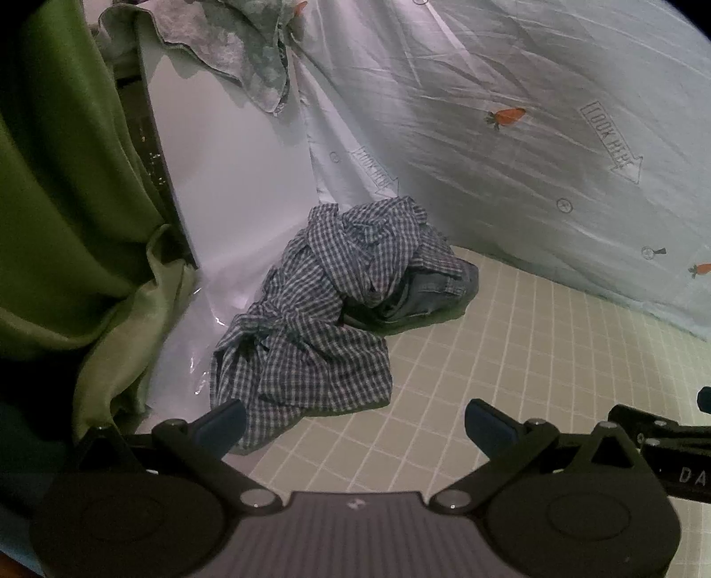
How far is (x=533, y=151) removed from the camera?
45.1 centimetres

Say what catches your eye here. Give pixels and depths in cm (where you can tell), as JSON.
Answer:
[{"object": "grey-green patterned cloth", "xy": [240, 49], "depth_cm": 45.8}, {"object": "crumpled blue-and-white checked shirt", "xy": [320, 320], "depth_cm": 45.2}, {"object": "pale green checked cloth", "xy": [511, 356], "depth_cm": 42.8}, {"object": "green curtain", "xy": [67, 200]}, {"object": "white panel", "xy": [231, 178], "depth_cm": 54.9}]

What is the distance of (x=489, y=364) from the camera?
0.420 m

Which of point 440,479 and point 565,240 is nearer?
point 440,479

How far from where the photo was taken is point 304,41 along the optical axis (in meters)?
0.535

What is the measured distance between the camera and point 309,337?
425 millimetres

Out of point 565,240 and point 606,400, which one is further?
point 565,240

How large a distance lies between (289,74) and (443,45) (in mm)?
343

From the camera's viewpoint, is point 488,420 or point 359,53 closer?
point 488,420

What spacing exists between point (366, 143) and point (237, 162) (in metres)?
0.276

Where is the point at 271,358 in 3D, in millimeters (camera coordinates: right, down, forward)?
(-113, 62, 430)

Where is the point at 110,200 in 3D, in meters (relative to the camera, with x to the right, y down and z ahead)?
(-0.332, -0.151, 0.338)

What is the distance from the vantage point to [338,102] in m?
0.609

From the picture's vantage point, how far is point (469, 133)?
49.7 centimetres

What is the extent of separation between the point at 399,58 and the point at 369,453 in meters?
0.631

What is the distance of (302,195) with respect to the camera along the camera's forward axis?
725 mm

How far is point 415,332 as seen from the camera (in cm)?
47.5

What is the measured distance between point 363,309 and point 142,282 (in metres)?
0.345
